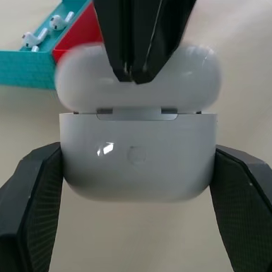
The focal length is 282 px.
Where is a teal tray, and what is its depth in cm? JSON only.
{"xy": [36, 62], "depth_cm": 23.5}
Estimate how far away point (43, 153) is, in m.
0.089
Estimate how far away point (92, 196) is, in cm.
9.2
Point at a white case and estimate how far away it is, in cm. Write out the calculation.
Pixel: (137, 158)
Opposite edges: (60, 123), (215, 124)
Apparent size = sqrt((215 - 60)^2 + (124 - 123)^2) = 155 px
Physical size ≈ 4.9 cm
Distance from the camera = focal length * physical size / apparent size = 282 * 4.9 / 155 = 8.9 cm
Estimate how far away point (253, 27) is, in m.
0.249
